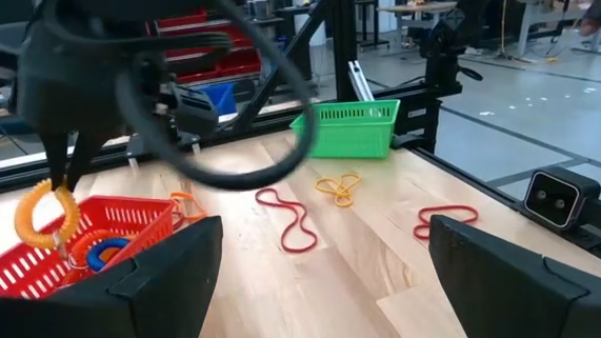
Measured left/right from the fingertips, the red basket at (24, 275) sits 25cm left.
In the tool frame, the up-or-down offset from the tool line to the red basket at (24, 275) is 13cm down.
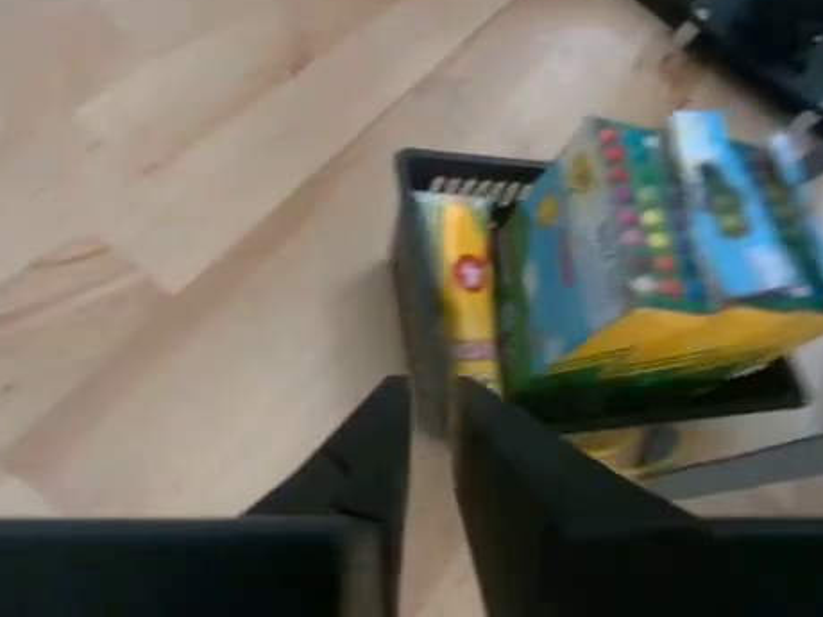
Measured left/right from the fingertips, the black basket at (591, 410) sits 7cm right.
In the tool frame, the up-or-down offset from the tool line to the black basket at (591, 410) is 7cm down.
